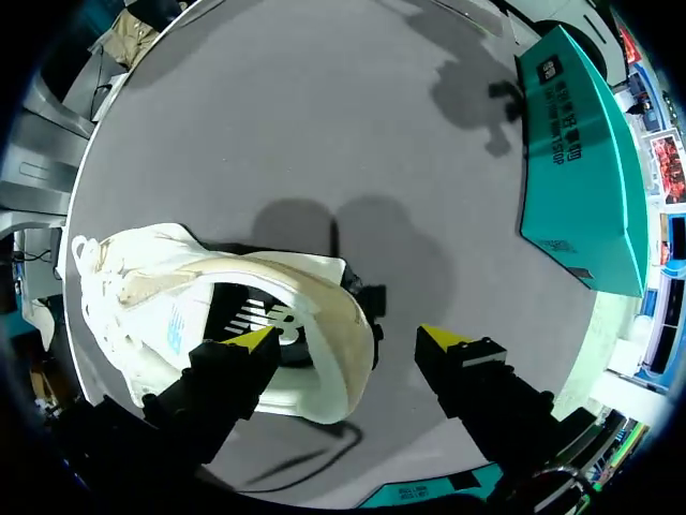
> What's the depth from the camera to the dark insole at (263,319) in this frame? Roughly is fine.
About 6 inches from the camera.
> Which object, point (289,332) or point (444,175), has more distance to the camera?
I think point (444,175).
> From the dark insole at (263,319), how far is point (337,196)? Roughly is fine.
4 inches
